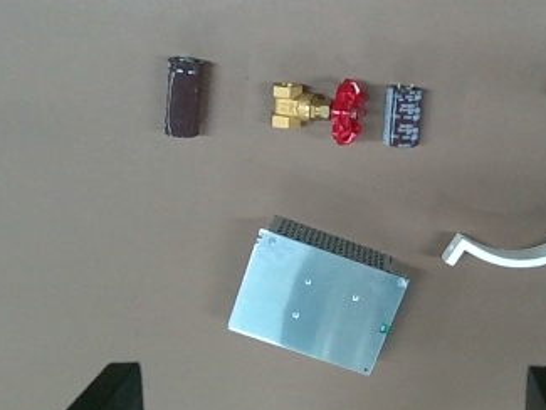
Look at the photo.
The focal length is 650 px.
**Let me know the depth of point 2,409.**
Around 685 millimetres.

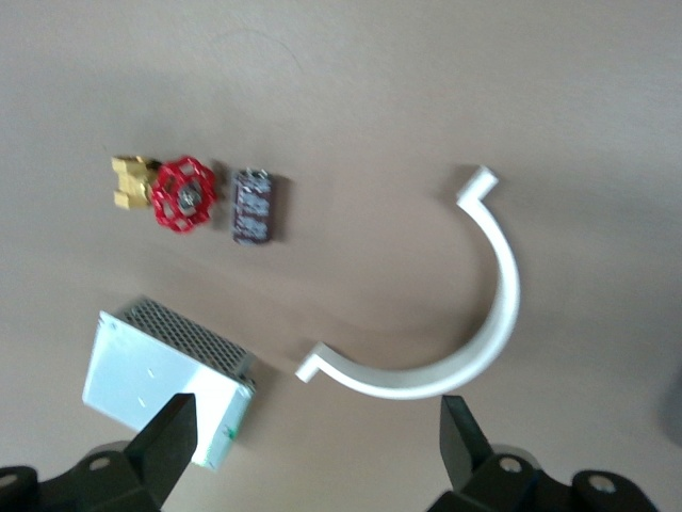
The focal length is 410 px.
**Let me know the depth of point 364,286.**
Around 303 millimetres.

